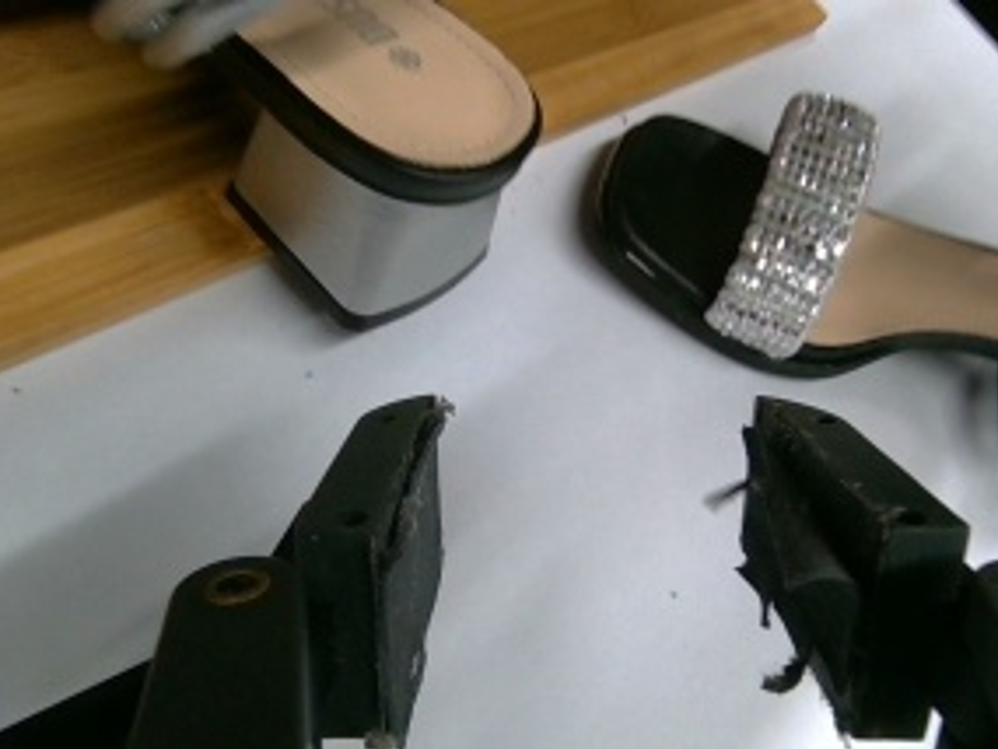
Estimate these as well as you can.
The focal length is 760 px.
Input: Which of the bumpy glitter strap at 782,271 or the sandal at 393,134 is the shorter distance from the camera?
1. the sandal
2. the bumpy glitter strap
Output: 1. the sandal
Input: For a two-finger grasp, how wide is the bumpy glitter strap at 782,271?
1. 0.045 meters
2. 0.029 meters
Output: 2. 0.029 meters
